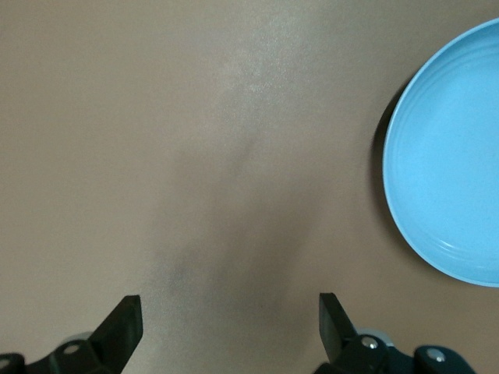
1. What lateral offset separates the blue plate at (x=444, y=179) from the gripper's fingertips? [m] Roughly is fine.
Close to 0.17 meters right.
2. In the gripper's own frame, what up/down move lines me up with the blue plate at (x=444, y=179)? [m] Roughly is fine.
It's 0.06 meters up.
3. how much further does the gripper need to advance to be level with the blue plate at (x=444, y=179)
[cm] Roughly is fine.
8 centimeters ahead.
